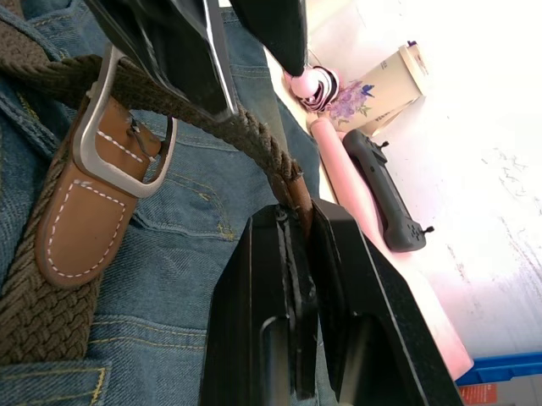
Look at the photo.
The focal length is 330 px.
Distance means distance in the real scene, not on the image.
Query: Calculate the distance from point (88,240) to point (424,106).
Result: Approx. 64.9 centimetres.
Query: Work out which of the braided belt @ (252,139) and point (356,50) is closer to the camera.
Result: The braided belt @ (252,139).
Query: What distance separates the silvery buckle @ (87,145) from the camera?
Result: Approx. 11.5 centimetres.
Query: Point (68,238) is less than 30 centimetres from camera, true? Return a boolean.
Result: True
